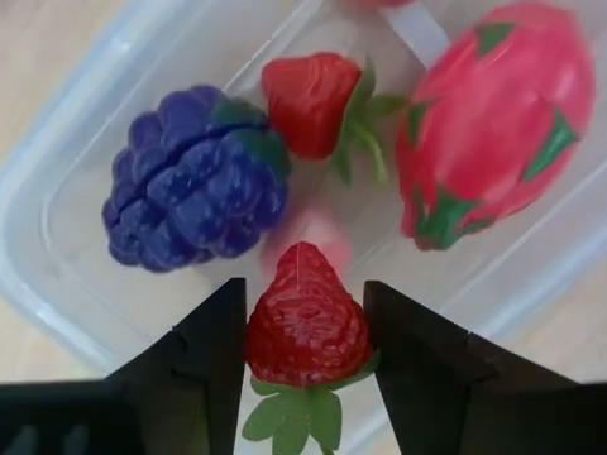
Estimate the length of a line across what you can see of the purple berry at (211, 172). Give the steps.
Physical size ≈ 5.1 cm
Endpoints: (110, 195), (287, 155)
Size in the image = √((287 − 110)² + (195 − 155)²) = 181 px
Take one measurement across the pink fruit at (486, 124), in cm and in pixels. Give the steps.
Physical size ≈ 4.3 cm
Endpoints: (427, 75), (554, 180)
Size in the image = √((554 − 427)² + (180 − 75)²) = 165 px
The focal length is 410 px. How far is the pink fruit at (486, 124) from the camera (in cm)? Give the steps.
Depth = focal length × physical size / size in the image = 410 × 4.3 / 165 = 10.7 cm
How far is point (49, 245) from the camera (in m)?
0.15
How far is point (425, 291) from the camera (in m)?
0.17
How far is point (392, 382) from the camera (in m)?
0.09
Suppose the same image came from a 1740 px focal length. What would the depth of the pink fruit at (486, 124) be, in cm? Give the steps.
Depth = focal length × physical size / size in the image = 1740 × 4.3 / 165 = 45.3 cm
